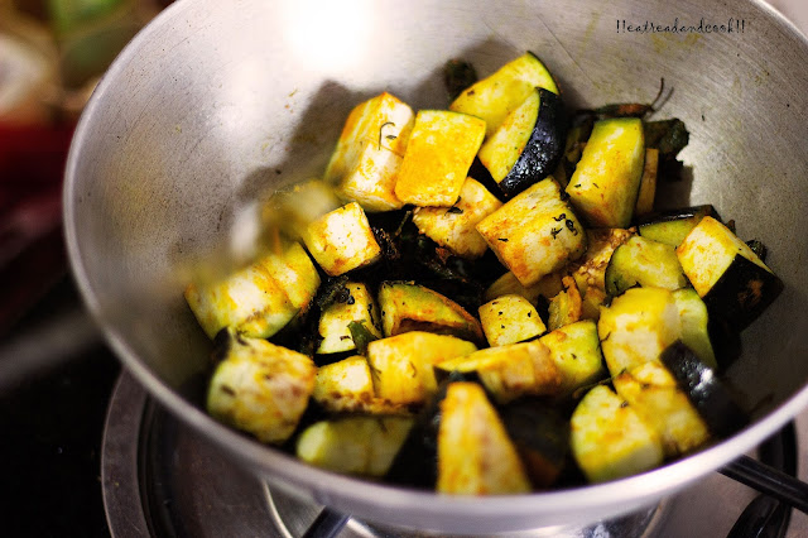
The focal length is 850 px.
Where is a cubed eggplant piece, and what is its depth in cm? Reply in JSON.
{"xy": [371, 153], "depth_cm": 26.6}
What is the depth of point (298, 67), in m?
0.278
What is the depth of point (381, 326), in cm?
25.4
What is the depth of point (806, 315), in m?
0.224
